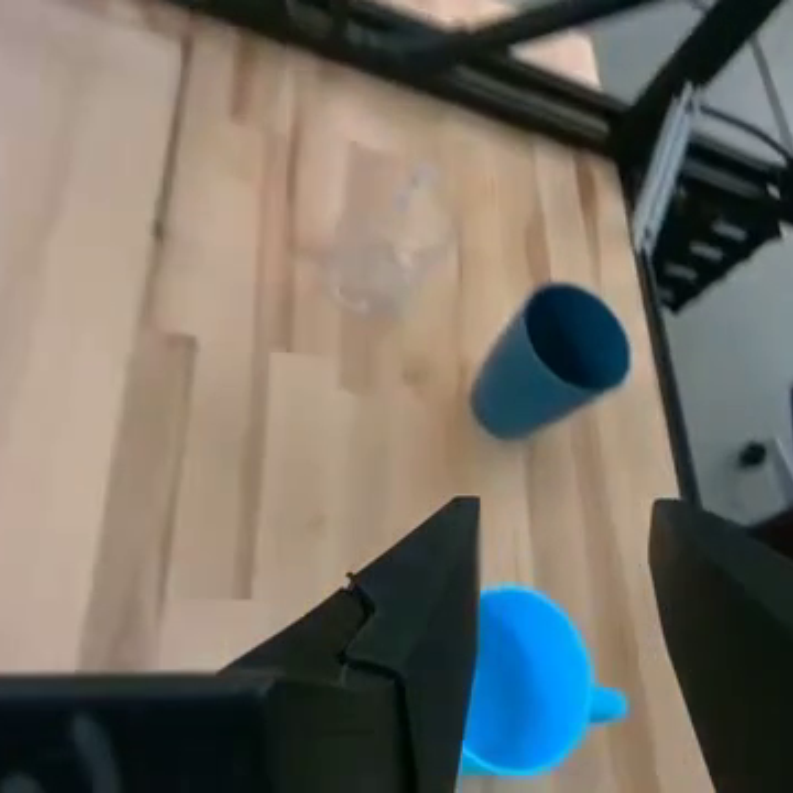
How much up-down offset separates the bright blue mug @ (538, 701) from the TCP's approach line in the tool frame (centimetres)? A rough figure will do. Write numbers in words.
Twenty-two centimetres down
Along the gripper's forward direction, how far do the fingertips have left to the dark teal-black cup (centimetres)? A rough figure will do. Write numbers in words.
Thirty-four centimetres
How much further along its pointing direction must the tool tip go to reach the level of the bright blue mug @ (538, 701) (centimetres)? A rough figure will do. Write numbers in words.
Twenty centimetres
